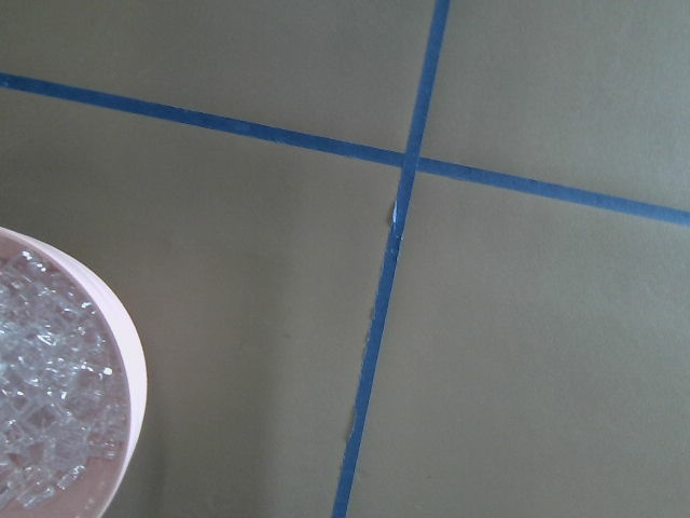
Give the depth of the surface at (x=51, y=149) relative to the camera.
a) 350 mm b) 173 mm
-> a
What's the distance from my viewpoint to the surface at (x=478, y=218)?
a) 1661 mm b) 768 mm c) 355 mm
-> c
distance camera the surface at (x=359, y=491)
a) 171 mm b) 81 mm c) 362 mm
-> c
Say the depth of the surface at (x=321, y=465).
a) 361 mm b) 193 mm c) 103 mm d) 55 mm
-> a
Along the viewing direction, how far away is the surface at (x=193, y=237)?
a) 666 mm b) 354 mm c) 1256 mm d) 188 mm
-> b
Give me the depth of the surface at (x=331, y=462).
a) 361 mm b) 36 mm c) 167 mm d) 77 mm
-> a
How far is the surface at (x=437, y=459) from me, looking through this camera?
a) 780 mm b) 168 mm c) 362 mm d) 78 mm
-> c
